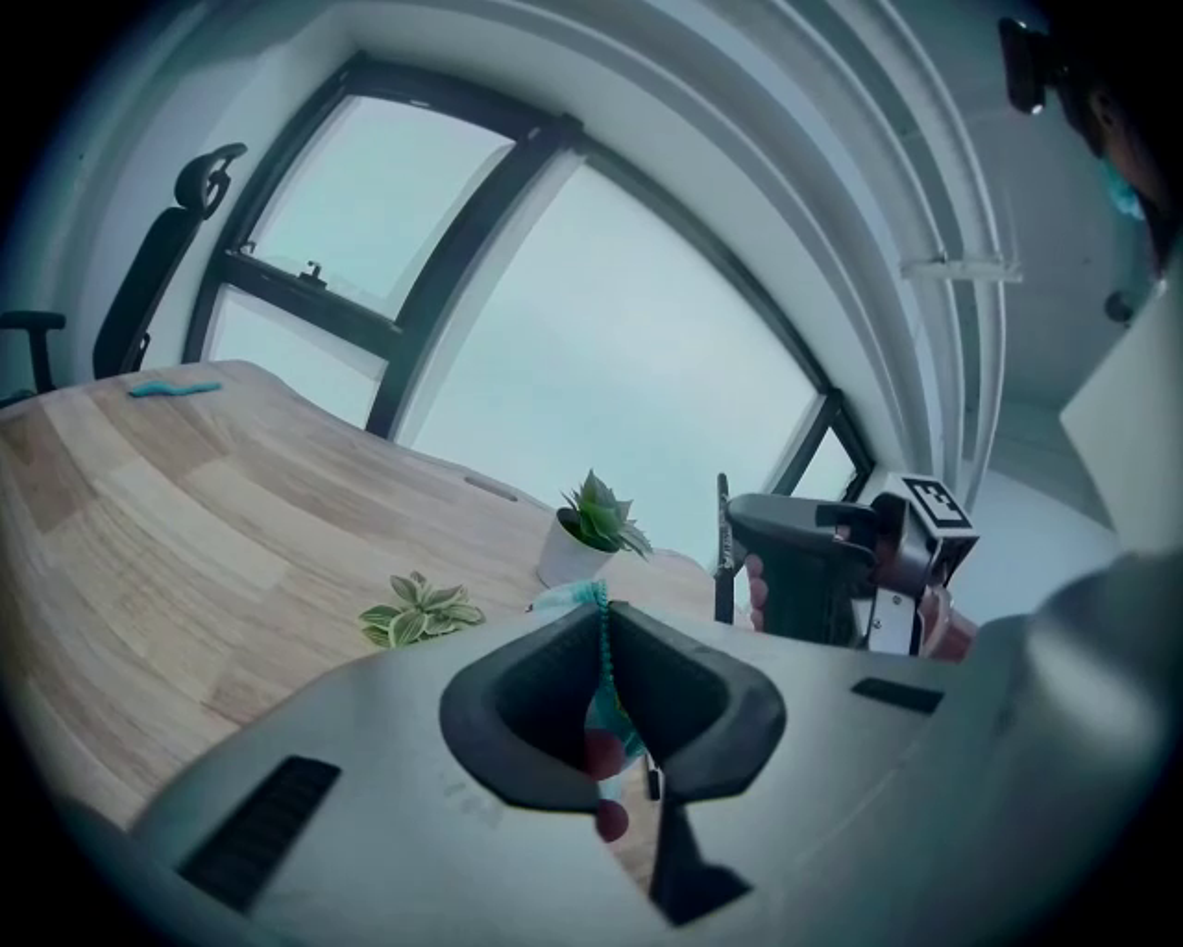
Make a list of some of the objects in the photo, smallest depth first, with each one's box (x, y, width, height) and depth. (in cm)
- variegated green plant: [359, 572, 125, 75]; 17.3 cm
- white plant pot: [536, 516, 80, 72]; 36.6 cm
- green succulent plant: [558, 470, 94, 87]; 38.3 cm

